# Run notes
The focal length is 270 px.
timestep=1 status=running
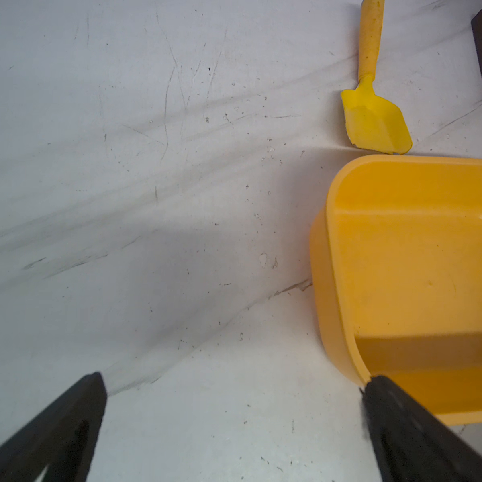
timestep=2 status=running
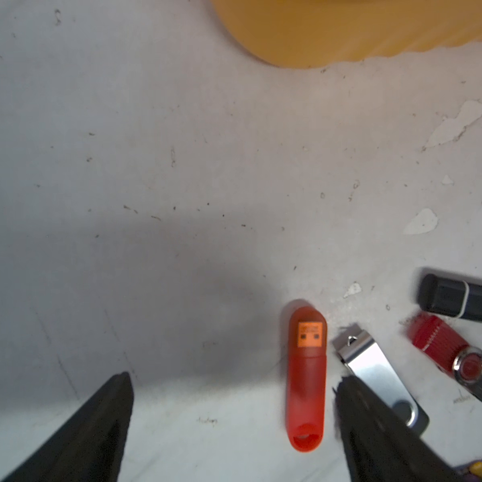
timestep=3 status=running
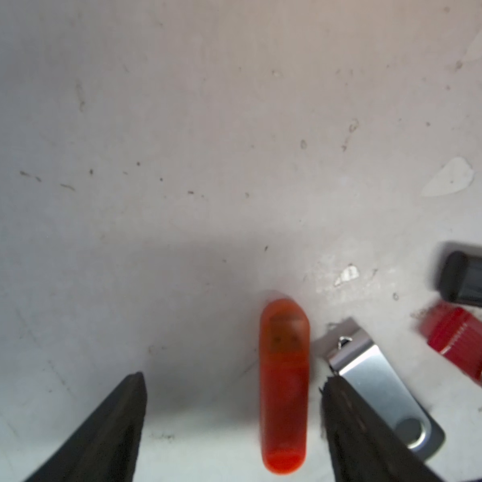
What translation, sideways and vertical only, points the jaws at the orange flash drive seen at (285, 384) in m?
Correction is 0.015m right and 0.006m up.

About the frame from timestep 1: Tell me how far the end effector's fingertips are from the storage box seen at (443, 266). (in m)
About 0.249m.

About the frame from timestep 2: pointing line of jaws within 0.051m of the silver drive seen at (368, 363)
nope

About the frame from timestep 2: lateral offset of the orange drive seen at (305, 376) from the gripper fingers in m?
Roughly 0.029m right.

